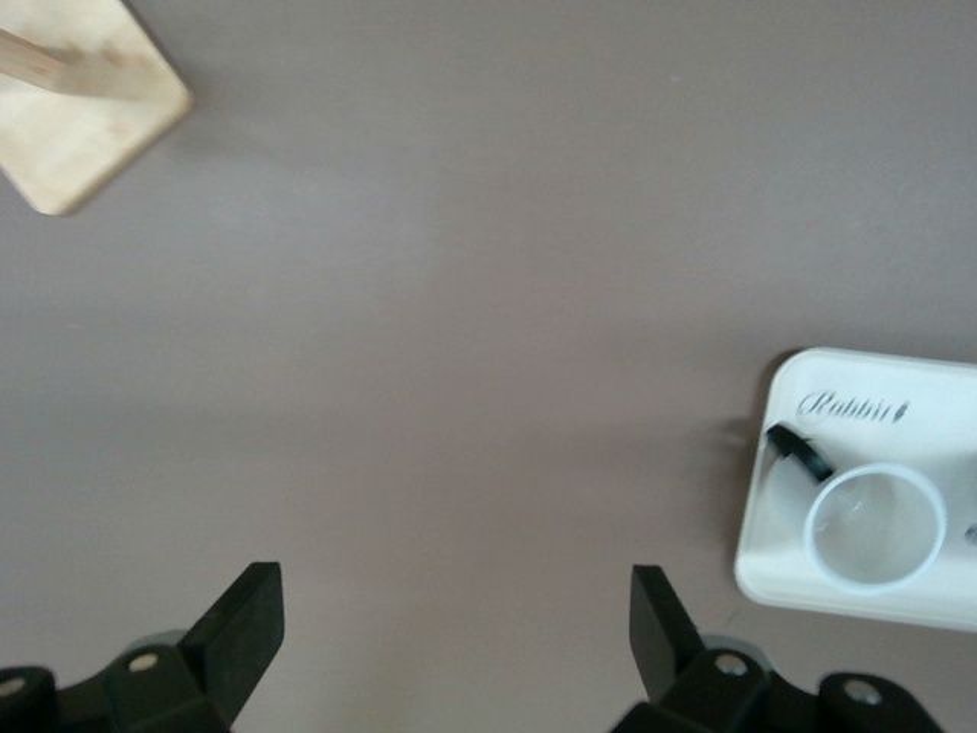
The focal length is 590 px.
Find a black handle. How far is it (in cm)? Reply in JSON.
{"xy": [788, 443], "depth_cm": 43.6}
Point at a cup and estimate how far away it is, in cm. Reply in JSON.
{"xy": [873, 515], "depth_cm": 48.5}
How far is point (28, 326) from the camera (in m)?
0.507
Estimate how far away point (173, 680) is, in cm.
10.0
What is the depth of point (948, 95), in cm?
44.1
